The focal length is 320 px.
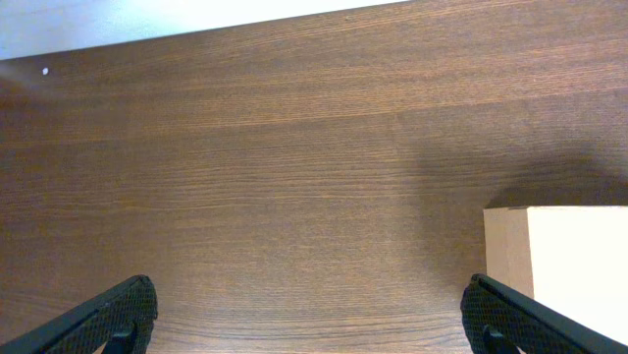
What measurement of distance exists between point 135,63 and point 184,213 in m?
0.236

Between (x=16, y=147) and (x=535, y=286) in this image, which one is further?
(x=16, y=147)

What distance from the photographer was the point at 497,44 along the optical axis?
387 millimetres

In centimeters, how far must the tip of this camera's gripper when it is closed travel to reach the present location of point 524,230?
25.1

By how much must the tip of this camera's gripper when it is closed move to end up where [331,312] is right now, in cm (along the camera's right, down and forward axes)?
(2.0, 12.4, 27.9)

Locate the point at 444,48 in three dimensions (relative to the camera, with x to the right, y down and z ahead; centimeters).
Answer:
(16.1, -16.2, 39.6)

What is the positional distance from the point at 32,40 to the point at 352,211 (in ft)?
1.715

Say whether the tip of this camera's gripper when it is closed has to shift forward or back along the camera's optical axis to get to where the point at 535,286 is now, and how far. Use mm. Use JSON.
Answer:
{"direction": "forward", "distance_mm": 161}

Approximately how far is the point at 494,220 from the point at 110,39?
1.858 feet

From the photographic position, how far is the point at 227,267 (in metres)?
0.399

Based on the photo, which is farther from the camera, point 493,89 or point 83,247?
point 83,247

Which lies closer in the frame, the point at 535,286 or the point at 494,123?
the point at 535,286

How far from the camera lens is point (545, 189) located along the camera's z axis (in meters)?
0.357

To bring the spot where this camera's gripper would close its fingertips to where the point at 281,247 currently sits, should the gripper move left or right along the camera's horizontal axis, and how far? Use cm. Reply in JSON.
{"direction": "left", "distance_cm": 4.1}

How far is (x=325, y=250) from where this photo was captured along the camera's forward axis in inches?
15.13

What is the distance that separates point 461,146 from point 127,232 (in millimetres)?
444

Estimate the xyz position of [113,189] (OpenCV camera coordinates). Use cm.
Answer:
(-27.9, 1.5, 43.7)

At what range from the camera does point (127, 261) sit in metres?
0.420

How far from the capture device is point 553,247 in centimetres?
25.9

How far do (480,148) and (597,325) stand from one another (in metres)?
0.198

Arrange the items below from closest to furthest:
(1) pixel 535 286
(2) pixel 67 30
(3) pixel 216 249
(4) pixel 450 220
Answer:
(1) pixel 535 286 → (4) pixel 450 220 → (3) pixel 216 249 → (2) pixel 67 30

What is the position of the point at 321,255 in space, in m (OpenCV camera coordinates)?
(0.008, 0.092, 0.384)

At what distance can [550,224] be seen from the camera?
0.262 m

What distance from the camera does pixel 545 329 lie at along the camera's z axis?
63mm

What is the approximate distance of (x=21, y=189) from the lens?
1.506 feet

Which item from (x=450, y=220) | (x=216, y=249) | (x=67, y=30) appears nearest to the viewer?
(x=450, y=220)

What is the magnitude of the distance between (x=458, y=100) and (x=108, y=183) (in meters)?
0.476
